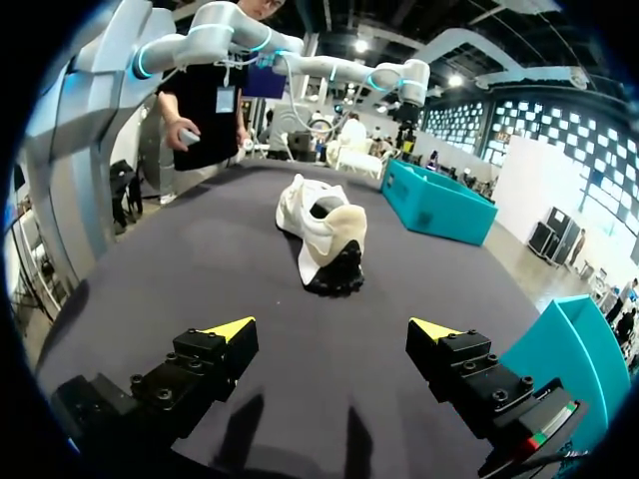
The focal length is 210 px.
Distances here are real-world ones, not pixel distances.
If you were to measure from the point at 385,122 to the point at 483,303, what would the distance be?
7.27 metres

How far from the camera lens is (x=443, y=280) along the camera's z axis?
1.216 ft

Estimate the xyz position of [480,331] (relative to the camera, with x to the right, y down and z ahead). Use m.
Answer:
(0.244, 0.143, 0.264)

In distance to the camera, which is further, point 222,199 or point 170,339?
point 222,199

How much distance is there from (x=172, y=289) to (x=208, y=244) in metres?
0.12

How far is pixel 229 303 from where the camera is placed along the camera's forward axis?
9.20 inches

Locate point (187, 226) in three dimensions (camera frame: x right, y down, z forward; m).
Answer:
(-0.296, -0.039, 0.351)

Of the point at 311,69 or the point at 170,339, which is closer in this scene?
the point at 170,339

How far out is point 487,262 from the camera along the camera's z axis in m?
0.49

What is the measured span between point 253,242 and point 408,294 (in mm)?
278

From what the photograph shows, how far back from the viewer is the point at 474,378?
0.166ft

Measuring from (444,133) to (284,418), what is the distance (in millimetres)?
8617

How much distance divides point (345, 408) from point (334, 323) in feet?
0.35

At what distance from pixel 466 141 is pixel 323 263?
802.4 centimetres

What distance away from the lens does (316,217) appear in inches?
12.37

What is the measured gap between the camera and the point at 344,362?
0.20 meters

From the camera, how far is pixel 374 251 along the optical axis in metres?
0.41

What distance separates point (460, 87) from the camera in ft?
14.61

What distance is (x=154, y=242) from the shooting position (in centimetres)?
28.2

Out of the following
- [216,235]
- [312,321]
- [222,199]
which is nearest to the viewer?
[312,321]

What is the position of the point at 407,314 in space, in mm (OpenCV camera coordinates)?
(108, 101, 280)

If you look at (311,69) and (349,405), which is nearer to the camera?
(349,405)

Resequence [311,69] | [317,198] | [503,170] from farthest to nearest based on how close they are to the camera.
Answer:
1. [503,170]
2. [311,69]
3. [317,198]
